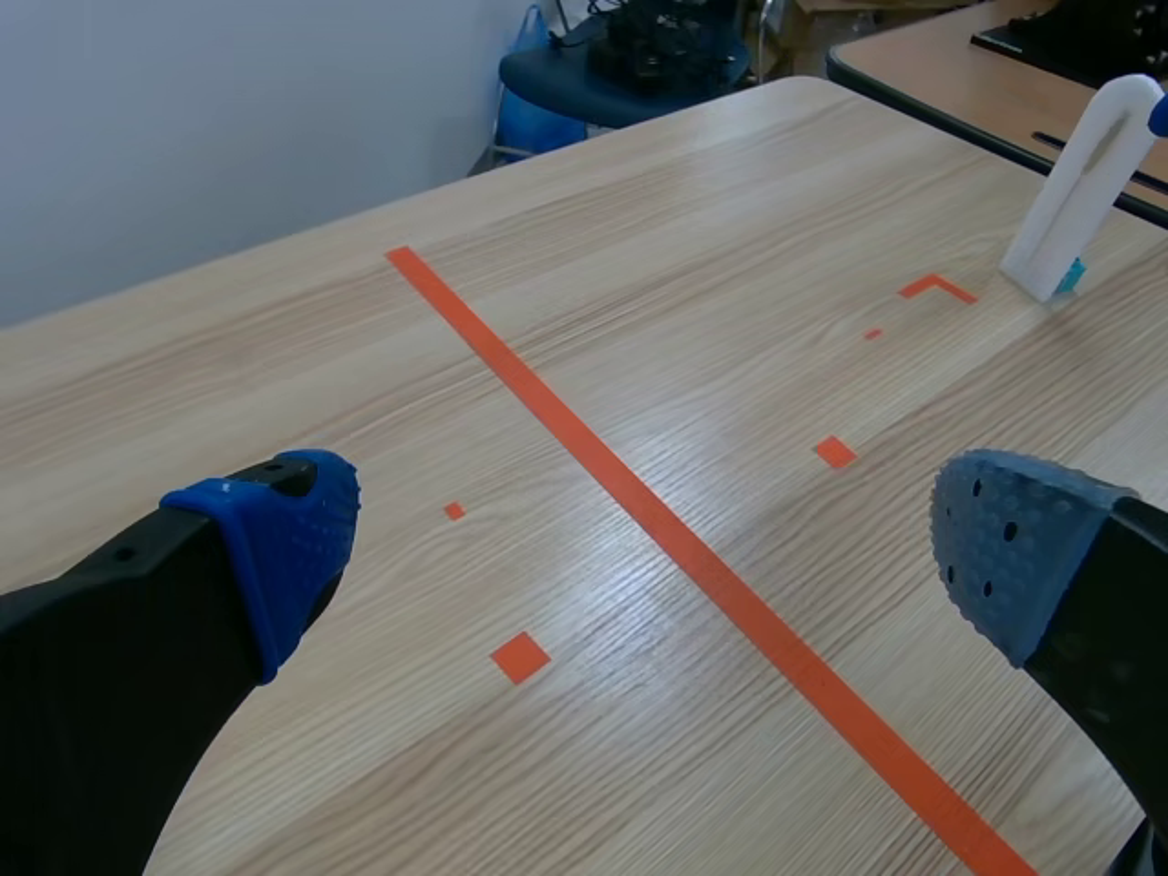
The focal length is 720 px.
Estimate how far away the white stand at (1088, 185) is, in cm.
45.6
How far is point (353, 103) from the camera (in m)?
1.449
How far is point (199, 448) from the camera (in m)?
0.400
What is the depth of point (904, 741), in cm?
30.7
